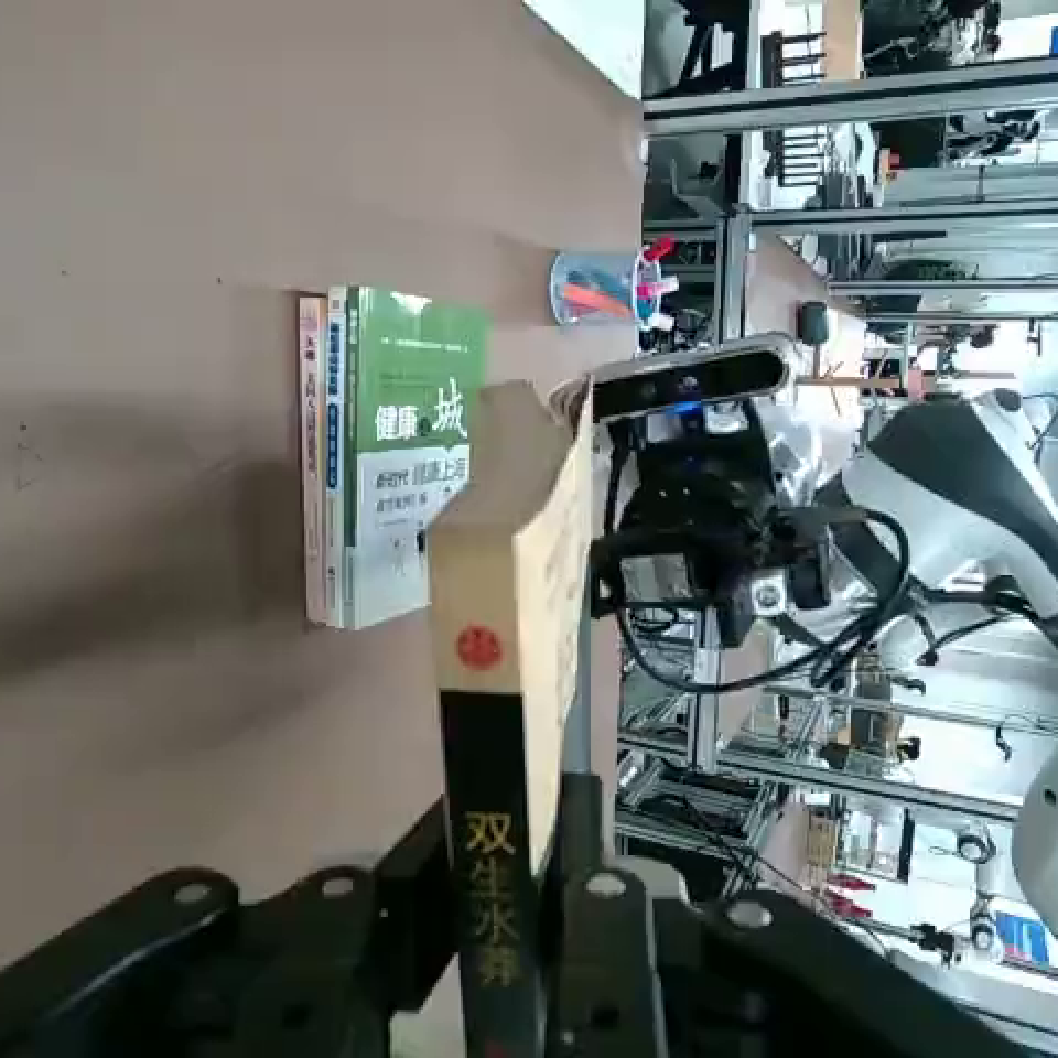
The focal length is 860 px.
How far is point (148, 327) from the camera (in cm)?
47.2
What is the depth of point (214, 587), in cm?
53.8
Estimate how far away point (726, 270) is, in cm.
175.5
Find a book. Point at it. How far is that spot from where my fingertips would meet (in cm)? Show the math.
Where the fingertips would meet: at (523, 818), depth ≈ 15.6 cm
Book: at (395, 386), depth ≈ 62.1 cm
Ahead = object depth - fingertip depth = 62.1 - 15.6 = 46.5 cm
Right of the fingertips ≈ -11.7 cm
Down from the fingertips ≈ -16.3 cm
Distance = √(ahead² + right² + down²) = √(46.5² + (-11.7)² + (-16.3)²) = 50.6 cm
